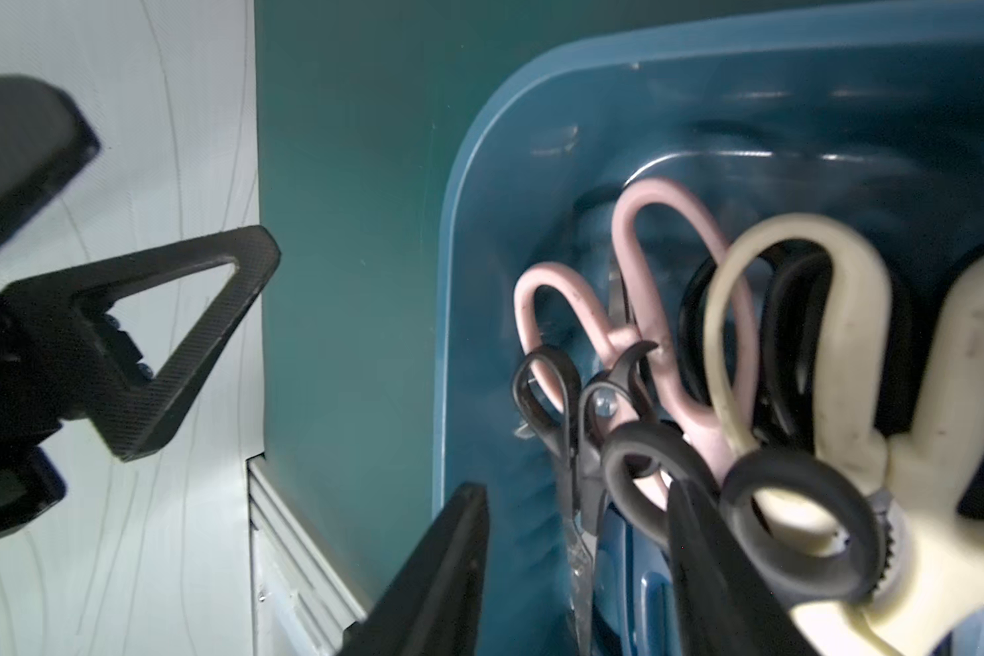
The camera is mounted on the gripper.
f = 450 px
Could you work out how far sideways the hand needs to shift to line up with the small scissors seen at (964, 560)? 0.085 m to the right, roughly.
